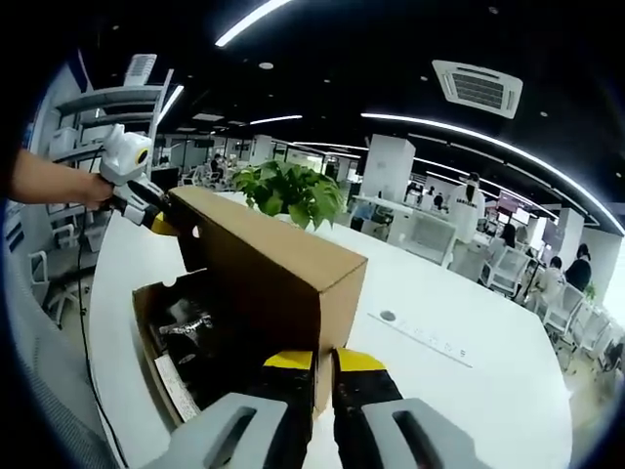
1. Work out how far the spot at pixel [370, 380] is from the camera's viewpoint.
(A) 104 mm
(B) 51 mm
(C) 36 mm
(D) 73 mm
D
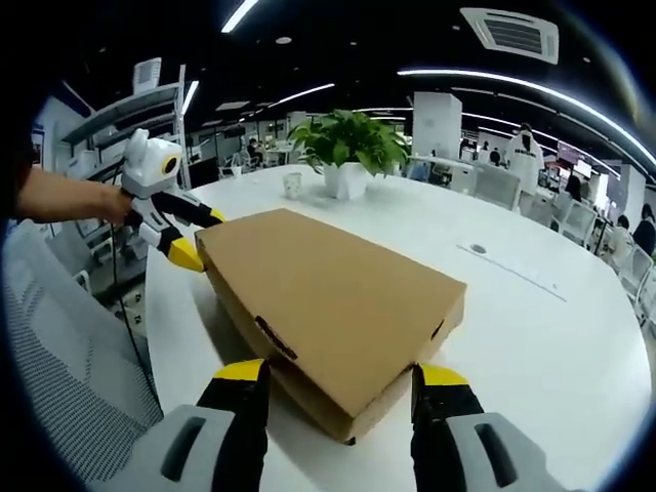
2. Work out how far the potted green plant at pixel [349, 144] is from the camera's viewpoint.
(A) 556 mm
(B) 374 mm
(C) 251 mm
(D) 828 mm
A
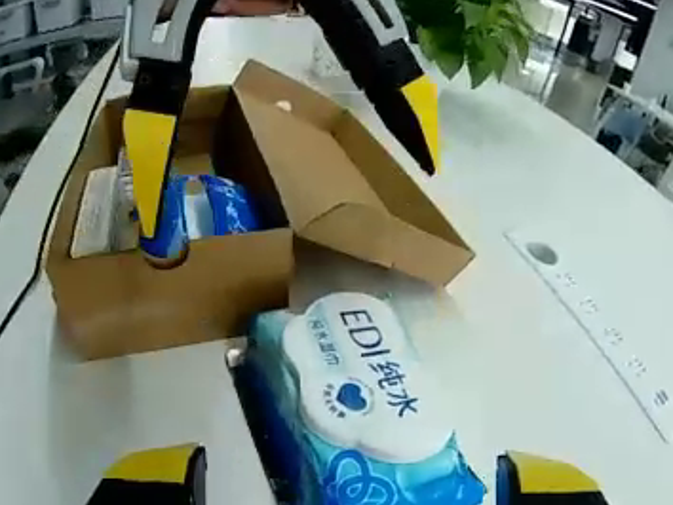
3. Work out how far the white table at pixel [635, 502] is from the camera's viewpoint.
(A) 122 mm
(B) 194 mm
B
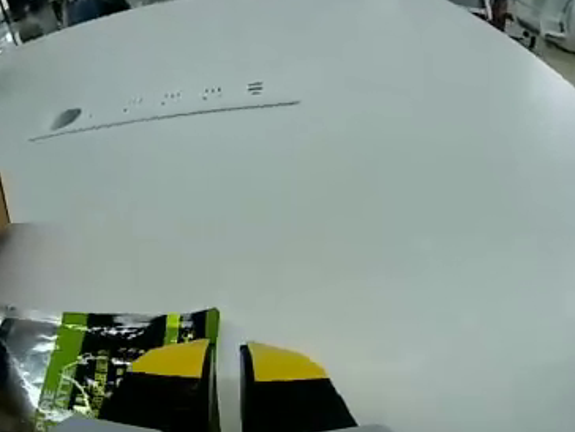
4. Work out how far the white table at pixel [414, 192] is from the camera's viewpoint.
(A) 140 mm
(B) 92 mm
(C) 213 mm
C
